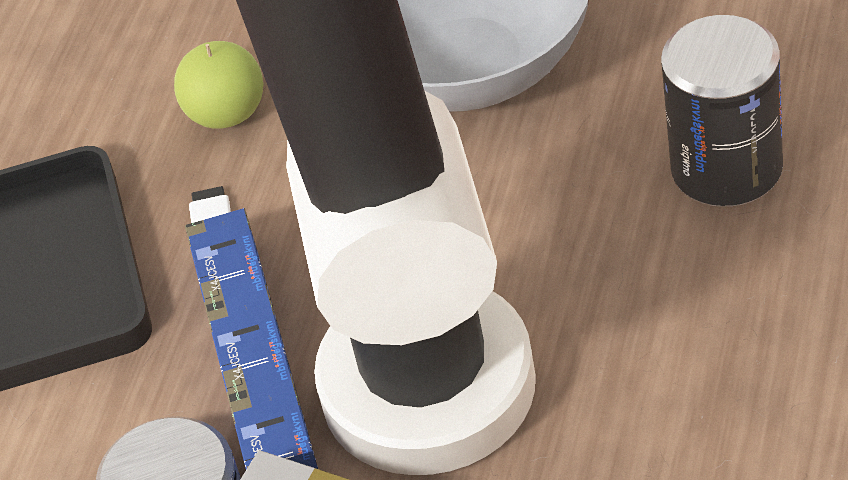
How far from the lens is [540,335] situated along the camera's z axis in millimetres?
1448

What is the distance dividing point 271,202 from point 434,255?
322mm

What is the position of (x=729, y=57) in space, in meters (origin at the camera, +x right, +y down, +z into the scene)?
(0.192, -0.115, 1.432)

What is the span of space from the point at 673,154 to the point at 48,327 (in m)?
0.427

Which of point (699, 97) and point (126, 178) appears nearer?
point (699, 97)

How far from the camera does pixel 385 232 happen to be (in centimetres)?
123.5

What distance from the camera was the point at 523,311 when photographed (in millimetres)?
1463

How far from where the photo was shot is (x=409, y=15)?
64.75 inches

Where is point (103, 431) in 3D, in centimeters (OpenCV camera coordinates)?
(-20.3, 12.1, 144.6)

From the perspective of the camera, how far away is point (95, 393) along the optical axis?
1.468m

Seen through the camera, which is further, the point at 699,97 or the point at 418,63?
the point at 418,63

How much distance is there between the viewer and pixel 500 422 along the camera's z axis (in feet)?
4.514

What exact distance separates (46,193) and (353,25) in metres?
0.502

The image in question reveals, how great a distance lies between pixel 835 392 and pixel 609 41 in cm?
34.7

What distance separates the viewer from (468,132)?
1.574 meters

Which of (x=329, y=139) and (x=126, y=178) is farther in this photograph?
(x=126, y=178)

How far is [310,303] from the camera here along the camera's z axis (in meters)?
1.492
